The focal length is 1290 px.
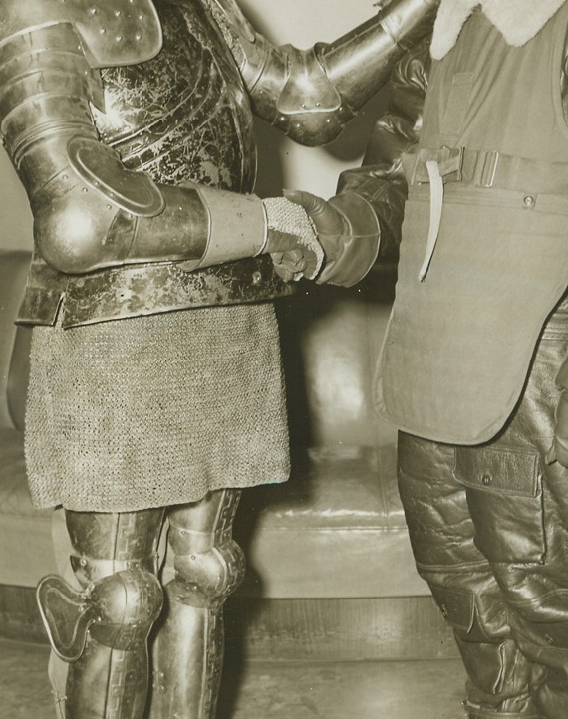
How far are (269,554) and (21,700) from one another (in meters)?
0.69

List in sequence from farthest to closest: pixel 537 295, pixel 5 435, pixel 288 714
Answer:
1. pixel 5 435
2. pixel 288 714
3. pixel 537 295

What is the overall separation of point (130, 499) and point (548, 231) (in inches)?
31.0

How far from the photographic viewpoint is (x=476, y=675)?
2.38m

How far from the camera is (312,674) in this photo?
3.25 meters

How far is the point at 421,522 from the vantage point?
232 centimetres

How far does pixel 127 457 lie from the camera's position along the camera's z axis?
2.09 metres

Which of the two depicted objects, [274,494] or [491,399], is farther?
[274,494]

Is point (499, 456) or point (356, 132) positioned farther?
point (356, 132)

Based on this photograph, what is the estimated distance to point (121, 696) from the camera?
7.11 ft

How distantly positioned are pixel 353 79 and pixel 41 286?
0.71m

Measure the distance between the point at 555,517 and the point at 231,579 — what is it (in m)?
0.59

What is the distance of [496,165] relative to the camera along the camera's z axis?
2.02 meters

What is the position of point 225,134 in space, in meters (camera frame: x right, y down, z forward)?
(-0.09, -0.37, 2.12)

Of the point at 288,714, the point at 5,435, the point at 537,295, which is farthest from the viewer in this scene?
the point at 5,435

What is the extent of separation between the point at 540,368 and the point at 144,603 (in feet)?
2.46

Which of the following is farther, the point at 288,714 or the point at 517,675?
the point at 288,714

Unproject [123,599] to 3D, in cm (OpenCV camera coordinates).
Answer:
(-26, 39, 211)

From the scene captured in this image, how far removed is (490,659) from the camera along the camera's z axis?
92.1 inches

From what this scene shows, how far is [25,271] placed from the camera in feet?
13.5

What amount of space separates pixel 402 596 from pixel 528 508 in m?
1.18

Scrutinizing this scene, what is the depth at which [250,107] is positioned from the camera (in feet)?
7.44

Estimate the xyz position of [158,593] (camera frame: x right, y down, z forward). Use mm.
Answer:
(-207, 389, 2167)
